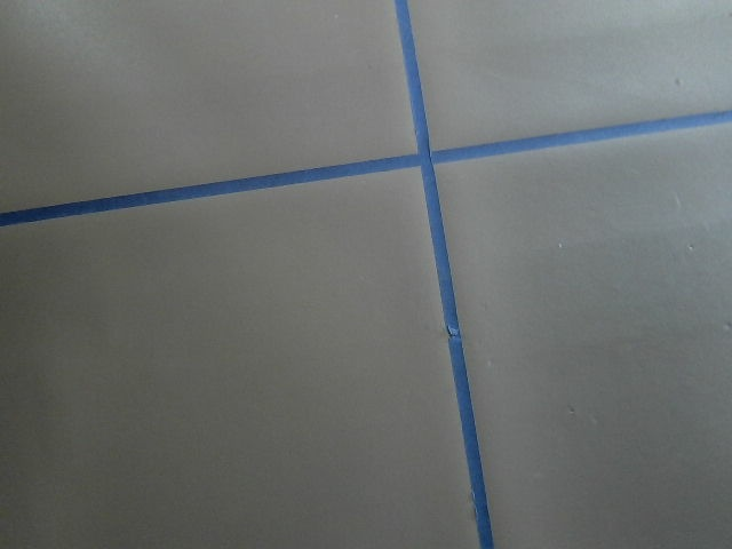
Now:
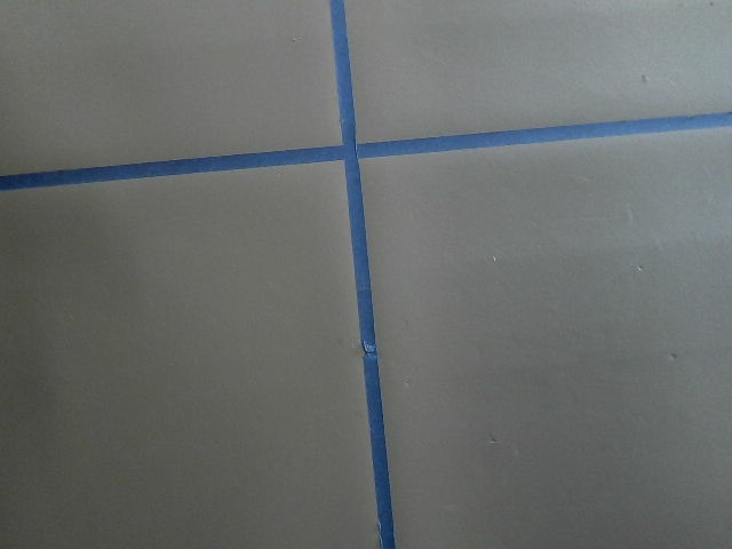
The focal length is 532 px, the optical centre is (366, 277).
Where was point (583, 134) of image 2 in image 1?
[629, 132]
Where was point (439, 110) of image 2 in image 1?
[501, 118]
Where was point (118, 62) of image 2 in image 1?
[219, 93]
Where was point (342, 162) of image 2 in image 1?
[419, 168]
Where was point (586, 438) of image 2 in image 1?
[656, 404]
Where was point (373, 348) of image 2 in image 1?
[457, 331]
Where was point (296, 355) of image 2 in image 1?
[388, 341]
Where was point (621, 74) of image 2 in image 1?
[658, 79]
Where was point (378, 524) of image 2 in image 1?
[472, 494]
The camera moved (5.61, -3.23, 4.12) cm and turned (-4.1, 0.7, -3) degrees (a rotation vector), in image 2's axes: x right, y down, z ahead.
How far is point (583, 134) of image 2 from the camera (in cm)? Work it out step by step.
Same point in image 1: (629, 132)
Lens distortion: small
With the camera's turn undone = (629, 132) rotated by (4.1, -0.7, 3) degrees = (635, 105)
Parallax in x = 635 - 583 = 52 px
Pixels from centre = 635 - 366 = 269 px
Depth = (focal length * move right - pixels from centre * move ahead) / parallax = (532 * 5.61 - 269 * 4.12) / 52 = (2984.52 - 1108.28) / 52 = 1876.24 / 52 = 36.1 cm
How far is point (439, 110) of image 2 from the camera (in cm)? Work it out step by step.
Same point in image 1: (501, 118)
Lens distortion: small
With the camera's turn undone = (501, 118) rotated by (4.1, -0.7, 3) degrees = (507, 84)
Parallax in x = 507 - 439 = 68 px
Pixels from centre = 507 - 366 = 141 px
Depth = (focal length * move right - pixels from centre * move ahead) / parallax = (532 * 5.61 - 141 * 4.12) / 68 = (2984.52 - 580.92) / 68 = 2403.6 / 68 = 35.3 cm
